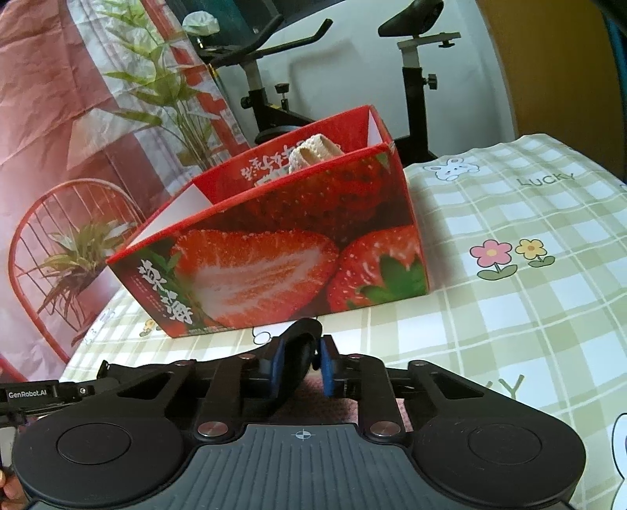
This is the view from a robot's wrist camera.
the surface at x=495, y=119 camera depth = 0.851m
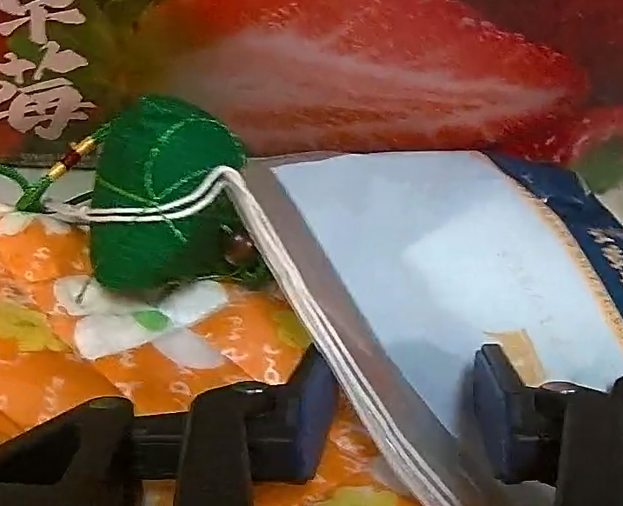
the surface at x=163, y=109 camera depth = 0.161m
